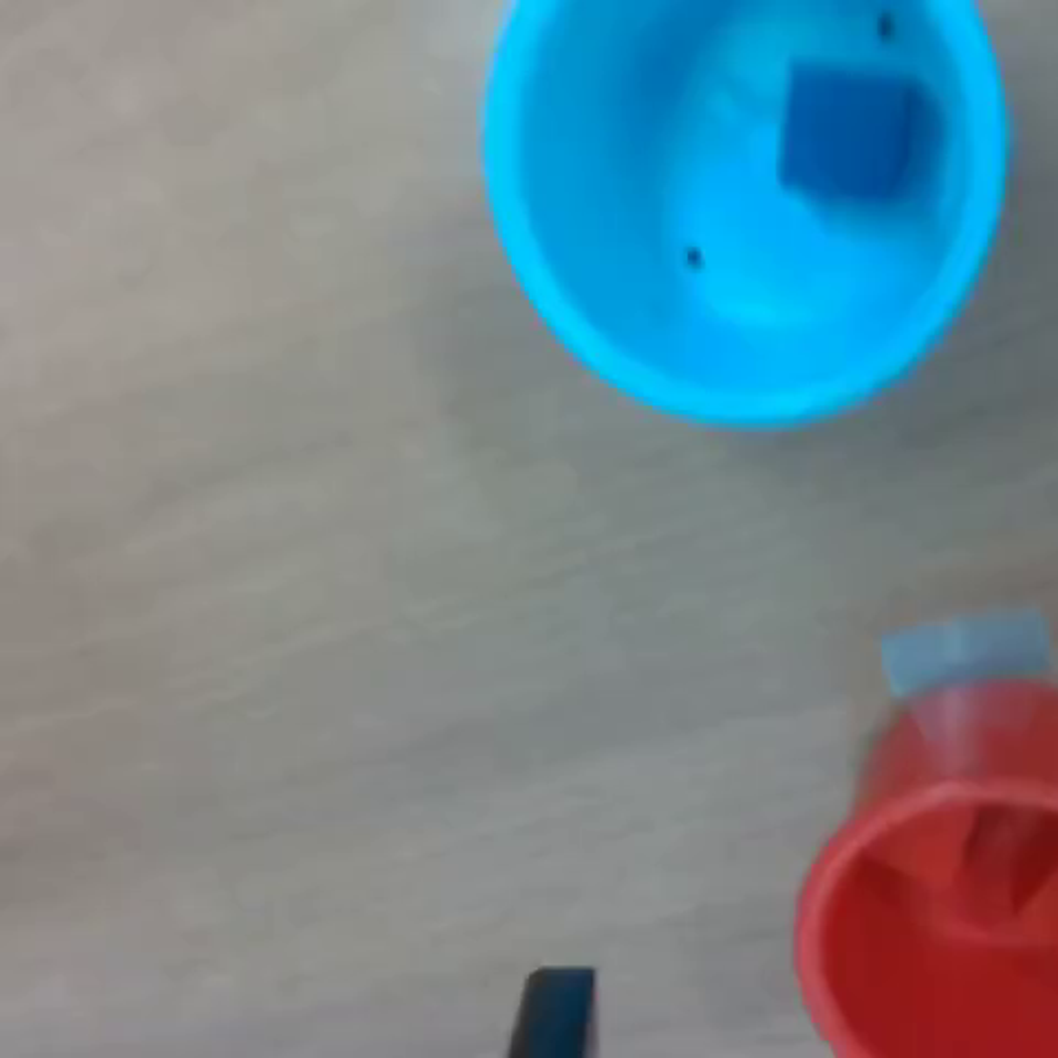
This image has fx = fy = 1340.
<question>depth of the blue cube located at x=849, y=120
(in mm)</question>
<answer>287 mm.</answer>
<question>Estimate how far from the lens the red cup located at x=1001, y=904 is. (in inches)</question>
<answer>14.8 in.</answer>
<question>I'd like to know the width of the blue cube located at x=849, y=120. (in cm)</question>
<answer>2.6 cm.</answer>
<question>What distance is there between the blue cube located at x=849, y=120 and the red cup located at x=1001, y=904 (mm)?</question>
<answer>216 mm.</answer>
